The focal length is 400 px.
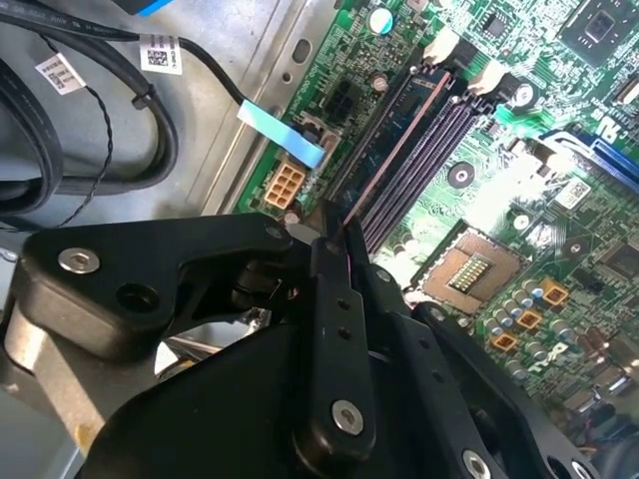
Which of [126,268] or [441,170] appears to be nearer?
[126,268]

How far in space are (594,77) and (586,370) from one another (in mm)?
174

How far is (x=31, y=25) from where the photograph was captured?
125mm

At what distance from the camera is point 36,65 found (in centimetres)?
15.6

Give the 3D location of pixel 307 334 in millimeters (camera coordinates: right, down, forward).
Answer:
(-2, 20, 83)

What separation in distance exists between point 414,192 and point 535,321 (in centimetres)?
10.4

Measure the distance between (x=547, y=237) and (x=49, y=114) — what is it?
0.235 meters

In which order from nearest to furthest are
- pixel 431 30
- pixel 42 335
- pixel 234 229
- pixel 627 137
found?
pixel 42 335 < pixel 234 229 < pixel 431 30 < pixel 627 137

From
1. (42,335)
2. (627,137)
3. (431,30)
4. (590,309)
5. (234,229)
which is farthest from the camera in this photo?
(590,309)

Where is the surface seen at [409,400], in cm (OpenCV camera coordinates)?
(1.7, 3.1, 7.5)

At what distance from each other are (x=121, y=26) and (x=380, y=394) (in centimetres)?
16.1

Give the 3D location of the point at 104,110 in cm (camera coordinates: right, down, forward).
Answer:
(-8.4, -5.0, 15.3)

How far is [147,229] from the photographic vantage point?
3.36 inches

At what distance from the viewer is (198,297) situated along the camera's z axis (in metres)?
0.096

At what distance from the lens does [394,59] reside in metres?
0.148

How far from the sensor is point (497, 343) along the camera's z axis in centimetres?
21.5

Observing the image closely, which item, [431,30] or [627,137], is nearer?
[431,30]

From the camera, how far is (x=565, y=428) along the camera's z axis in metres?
0.238

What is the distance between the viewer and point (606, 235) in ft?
0.627

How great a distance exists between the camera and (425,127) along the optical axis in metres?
0.158

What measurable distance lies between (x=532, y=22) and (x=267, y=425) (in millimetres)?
164

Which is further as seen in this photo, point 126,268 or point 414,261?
point 414,261

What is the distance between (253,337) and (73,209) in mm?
154
